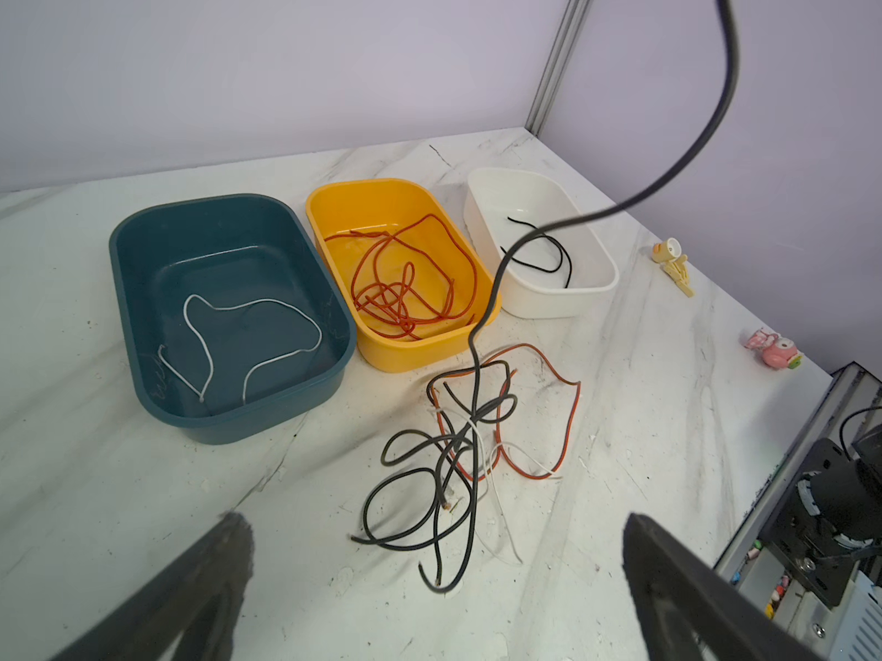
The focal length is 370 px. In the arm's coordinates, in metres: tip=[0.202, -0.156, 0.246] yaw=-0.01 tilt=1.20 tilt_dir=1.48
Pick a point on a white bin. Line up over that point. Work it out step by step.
White bin: pixel (552, 301)
Going straight down, the gripper lands at: (373, 630)
Error right in the image: about 0.176 m
Error up in the image: about 0.288 m
Image right, in the arm's axes = (cos(yaw), sin(yaw)) = (cos(-0.01), sin(-0.01)) = (1.000, -0.010)
Image up, in the arm's axes = (-sin(yaw), cos(yaw)) = (0.010, 1.000)
Move = error right * image right + error up * image up = 0.176 * (1.000, -0.010) + 0.288 * (0.010, 1.000) = (0.179, 0.286) m
Goal = tip + move = (0.202, -0.156) + (0.179, 0.286) = (0.381, 0.130) m
Distance to move = sqrt(0.179^2 + 0.286^2) = 0.337 m
Lined up already (within 0.02 m)? 0.337 >= 0.02, so no
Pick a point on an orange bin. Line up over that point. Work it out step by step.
Orange bin: pixel (316, 211)
Going straight down, the gripper lands at: (373, 630)
Error right in the image: about -0.111 m
Error up in the image: about 0.369 m
Image right, in the arm's axes = (cos(yaw), sin(yaw)) = (cos(-0.01), sin(-0.01)) = (1.000, -0.010)
Image up, in the arm's axes = (-sin(yaw), cos(yaw)) = (0.010, 1.000)
Move = error right * image right + error up * image up = -0.111 * (1.000, -0.010) + 0.369 * (0.010, 1.000) = (-0.107, 0.370) m
Goal = tip + move = (0.202, -0.156) + (-0.107, 0.370) = (0.095, 0.214) m
Distance to move = sqrt((-0.107)^2 + 0.370^2) = 0.385 m
Lined up already (within 0.02 m)? 0.385 >= 0.02, so no
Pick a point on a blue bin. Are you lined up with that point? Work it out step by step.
Blue bin: pixel (127, 298)
Going straight down, the gripper lands at: (373, 630)
Error right in the image: about -0.229 m
Error up in the image: about 0.201 m
Image right, in the arm's axes = (cos(yaw), sin(yaw)) = (cos(-0.01), sin(-0.01)) = (1.000, -0.010)
Image up, in the arm's axes = (-sin(yaw), cos(yaw)) = (0.010, 1.000)
Move = error right * image right + error up * image up = -0.229 * (1.000, -0.010) + 0.201 * (0.010, 1.000) = (-0.227, 0.203) m
Goal = tip + move = (0.202, -0.156) + (-0.227, 0.203) = (-0.025, 0.047) m
Distance to move = sqrt((-0.227)^2 + 0.203^2) = 0.305 m
Lined up (within 0.02 m)? 0.305 >= 0.02, so no
